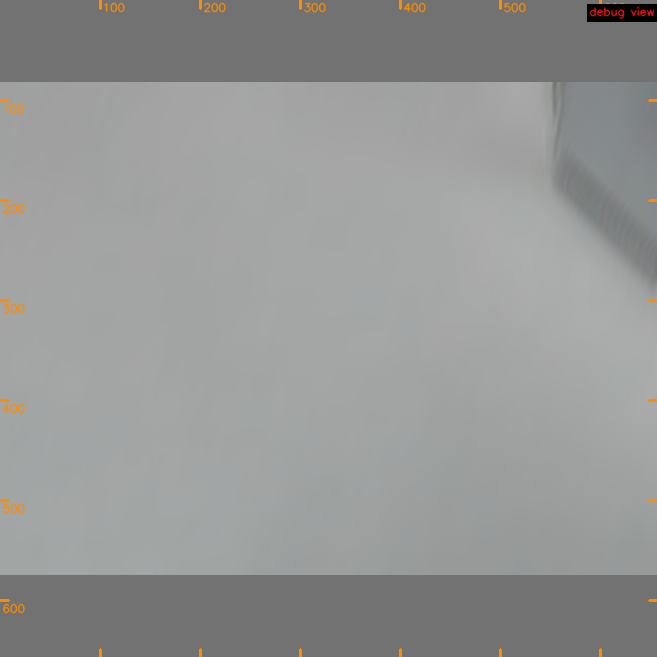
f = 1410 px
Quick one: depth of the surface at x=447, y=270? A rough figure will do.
About 0.50 m
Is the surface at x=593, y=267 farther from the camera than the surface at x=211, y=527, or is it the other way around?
The surface at x=593, y=267
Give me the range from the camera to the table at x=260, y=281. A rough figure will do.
About 0.49 m
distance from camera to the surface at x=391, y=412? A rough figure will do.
About 0.45 m
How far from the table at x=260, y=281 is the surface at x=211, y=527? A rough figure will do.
About 0.11 m
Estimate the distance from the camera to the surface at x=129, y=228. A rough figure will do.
About 0.51 m
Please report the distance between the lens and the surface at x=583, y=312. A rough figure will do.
About 0.48 m
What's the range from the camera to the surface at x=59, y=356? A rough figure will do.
About 0.47 m
